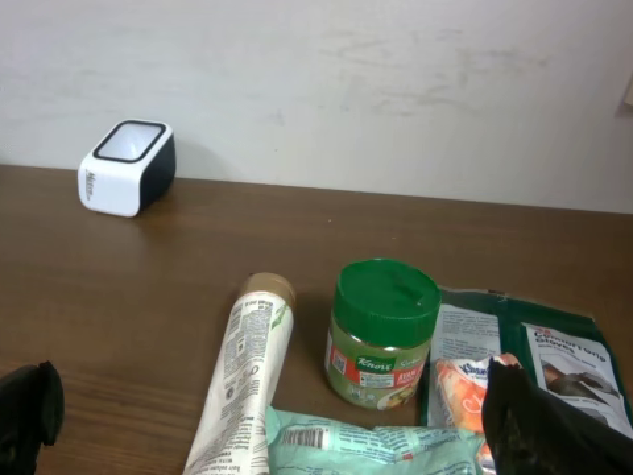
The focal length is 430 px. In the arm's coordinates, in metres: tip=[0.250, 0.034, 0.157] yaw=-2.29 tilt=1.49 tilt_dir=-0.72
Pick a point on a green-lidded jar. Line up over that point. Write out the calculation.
Green-lidded jar: pixel (387, 304)
Going straight down, the gripper lands: below the picture
Error right in the picture ≈ 0.076 m
Error up in the picture ≈ 0.142 m
Picture right, in the arm's axes = (cos(yaw), sin(yaw)) = (cos(-2.29), sin(-2.29)) = (-0.659, -0.752)
Picture up, in the arm's axes = (-sin(yaw), cos(yaw)) = (0.752, -0.659)
Move = error right * picture right + error up * picture up = 0.076 * (-0.659, -0.752) + 0.142 * (0.752, -0.659) = (0.057, -0.151) m
Target = tip + move = (0.250, 0.034) + (0.057, -0.151) = (0.307, -0.117) m
Length of the move = sqrt(0.057^2 + (-0.151)^2) = 0.161 m
Already lined up (within 0.02 m)? 0.161 >= 0.02, so no
